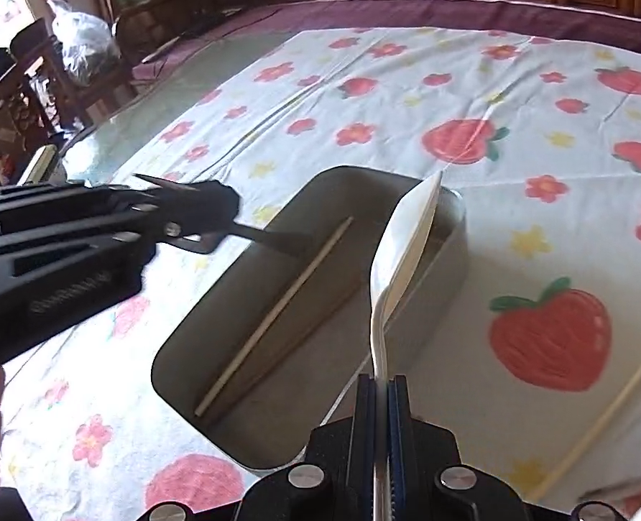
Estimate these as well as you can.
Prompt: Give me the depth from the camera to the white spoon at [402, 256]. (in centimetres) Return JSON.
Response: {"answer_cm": 13.7}

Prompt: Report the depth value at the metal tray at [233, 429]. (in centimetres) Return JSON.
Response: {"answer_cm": 26.6}

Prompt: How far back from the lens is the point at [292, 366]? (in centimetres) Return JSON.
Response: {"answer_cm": 28.5}

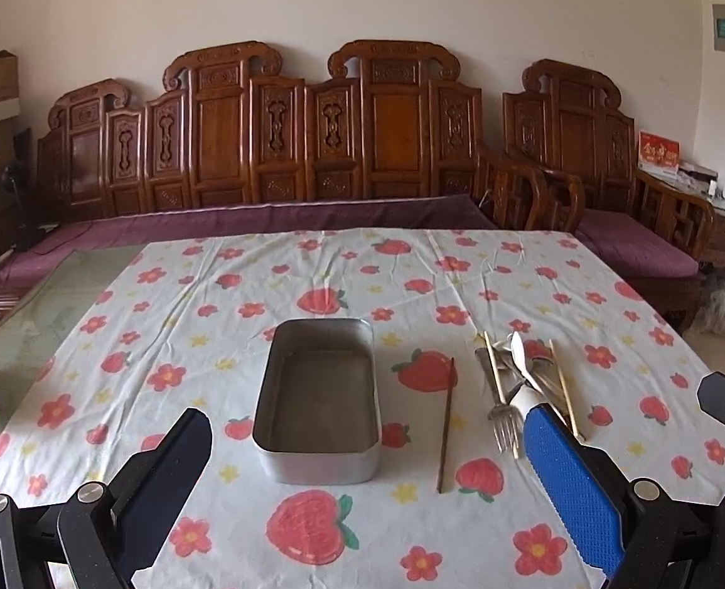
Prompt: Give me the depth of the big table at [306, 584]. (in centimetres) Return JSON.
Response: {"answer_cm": 25.3}

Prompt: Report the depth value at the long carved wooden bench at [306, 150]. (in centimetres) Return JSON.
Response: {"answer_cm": 141.5}

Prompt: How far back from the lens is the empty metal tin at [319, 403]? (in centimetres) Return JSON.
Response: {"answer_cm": 43.8}

